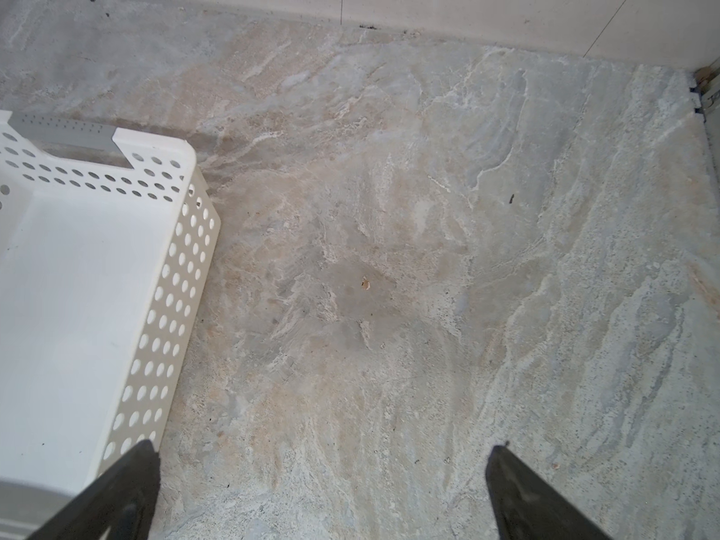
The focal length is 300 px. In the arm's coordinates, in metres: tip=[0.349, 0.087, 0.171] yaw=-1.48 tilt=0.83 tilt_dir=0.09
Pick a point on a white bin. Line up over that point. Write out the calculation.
White bin: at (54, 304)
Spot straight below the gripper: (338, 421)
Gap right in the picture ~ -0.254 m
Gap up in the picture ~ 0.086 m
Picture right, in the arm's axes = (cos(yaw), sin(yaw)) = (cos(-1.48), sin(-1.48)) = (0.091, -0.996)
Picture up, in the arm's axes = (-sin(yaw), cos(yaw)) = (0.996, 0.091)
Move = gap right * picture right + gap up * picture up = -0.254 * (0.091, -0.996) + 0.086 * (0.996, 0.091) = (0.063, 0.261) m
Goal = tip + move = (0.349, 0.087) + (0.063, 0.261) = (0.412, 0.348) m
Distance to move = sqrt(0.063**2 + 0.261**2) = 0.268 m
Lined up already (within 0.02 m)? 0.268 >= 0.02, so no
